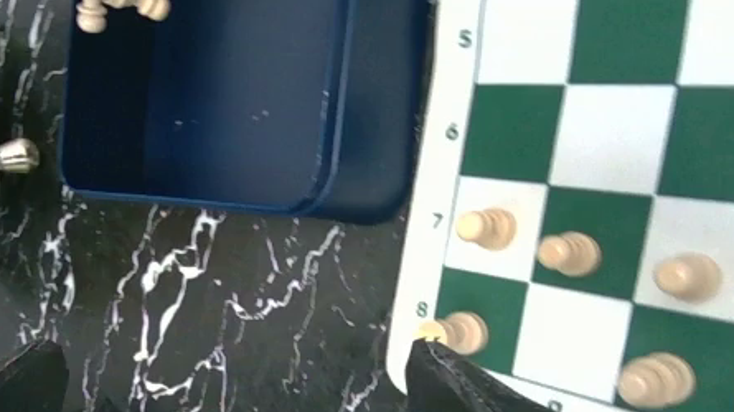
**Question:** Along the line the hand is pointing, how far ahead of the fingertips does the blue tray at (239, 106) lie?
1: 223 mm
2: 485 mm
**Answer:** 1: 223 mm

